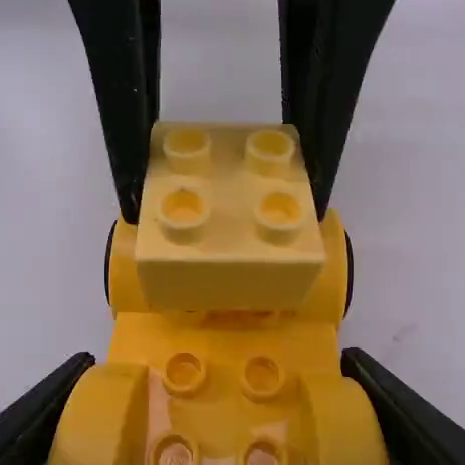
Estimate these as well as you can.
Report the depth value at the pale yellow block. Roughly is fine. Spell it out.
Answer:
three inches
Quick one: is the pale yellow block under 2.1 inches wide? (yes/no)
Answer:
yes
